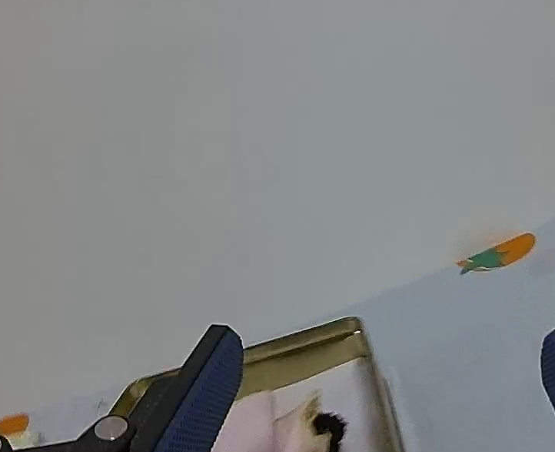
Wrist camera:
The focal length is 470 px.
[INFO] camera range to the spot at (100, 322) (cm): 43.0
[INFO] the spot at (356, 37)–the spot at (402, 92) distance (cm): 6.5
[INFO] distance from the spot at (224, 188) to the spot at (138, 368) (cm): 19.7
